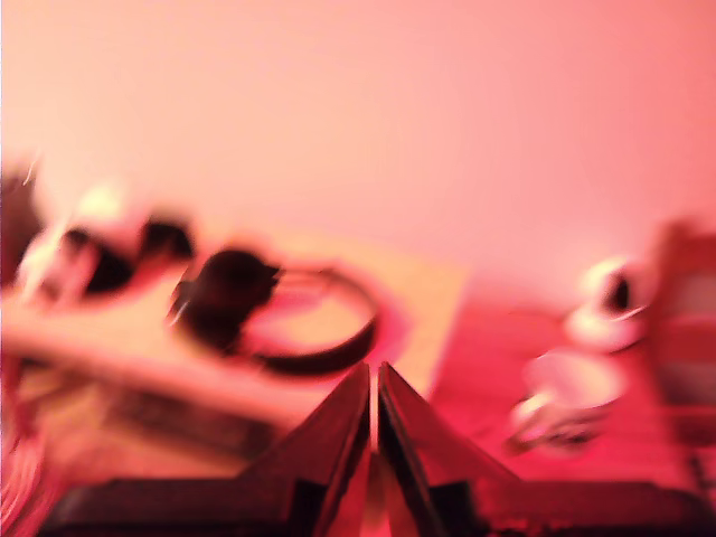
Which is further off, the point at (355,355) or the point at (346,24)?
the point at (346,24)
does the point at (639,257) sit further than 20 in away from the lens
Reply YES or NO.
YES
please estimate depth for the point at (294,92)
around 28 in
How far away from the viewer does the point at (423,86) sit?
around 27 in
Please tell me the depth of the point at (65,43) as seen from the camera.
around 29 in
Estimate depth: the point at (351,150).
around 29 in
